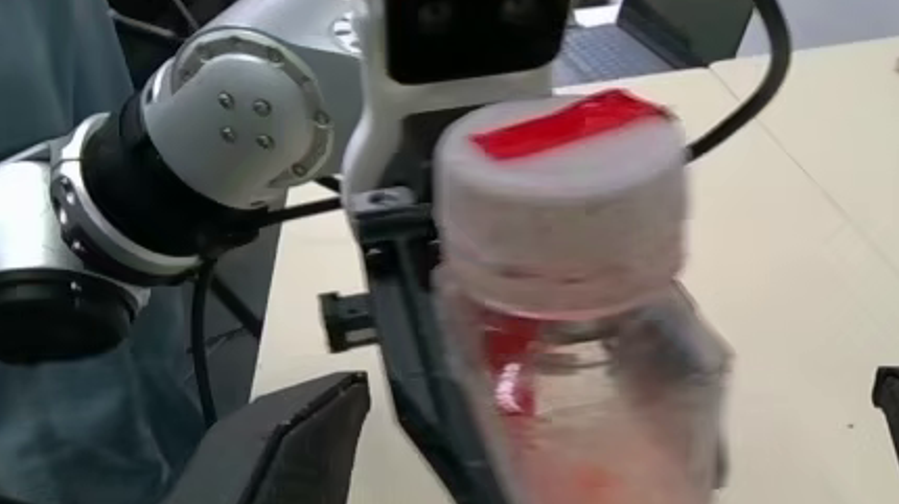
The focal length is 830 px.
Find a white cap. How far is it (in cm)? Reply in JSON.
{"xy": [559, 210], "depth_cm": 11.9}
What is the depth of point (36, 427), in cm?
85.0
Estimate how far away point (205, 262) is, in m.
0.333
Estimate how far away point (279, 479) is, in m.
0.074
